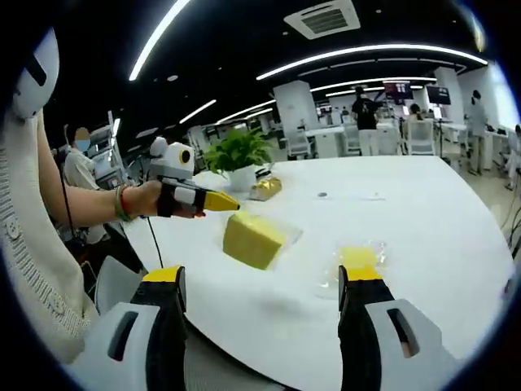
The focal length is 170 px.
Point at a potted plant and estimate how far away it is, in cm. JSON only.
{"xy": [238, 160], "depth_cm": 85.9}
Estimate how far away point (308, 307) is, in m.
0.249
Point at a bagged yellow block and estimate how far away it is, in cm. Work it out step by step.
Pixel: (252, 239)
Edge pixels: (226, 226), (278, 252)
Apparent size = √((278 − 226)² + (252 − 226)²) = 58 px
Physical size ≈ 8.1 cm
Depth = focal length × physical size ÷ apparent size = 170 × 8.1 ÷ 58 = 23.7 cm
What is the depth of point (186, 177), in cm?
30.2
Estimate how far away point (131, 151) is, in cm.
434.5
